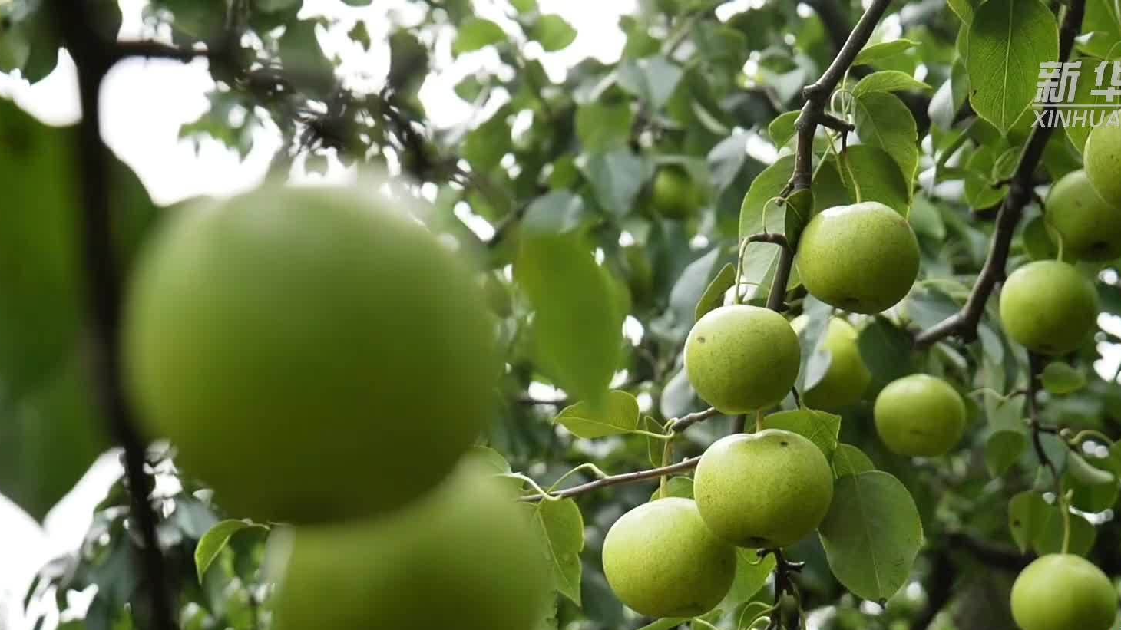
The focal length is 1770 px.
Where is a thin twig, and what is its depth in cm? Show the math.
Pixel: (616, 481)
Opposite edges: (518, 499), (700, 459)
Span in pixels = sqrt((700 - 518)^2 + (499 - 459)^2) = 186 px
Real span ≈ 6.5 cm
Depth = focal length * real span / span in pixels = 1770 * 6.5 / 186 = 61.9 cm
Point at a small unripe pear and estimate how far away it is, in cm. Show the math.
Pixel: (306, 351)
Opposite edges: (130, 292), (489, 410)
Span in pixels = sqrt((489 - 130)^2 + (410 - 292)^2) = 378 px
Real span ≈ 6.7 cm
Depth = focal length * real span / span in pixels = 1770 * 6.7 / 378 = 31.4 cm
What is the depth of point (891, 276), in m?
0.602
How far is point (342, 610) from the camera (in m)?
0.337
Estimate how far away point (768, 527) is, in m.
0.563
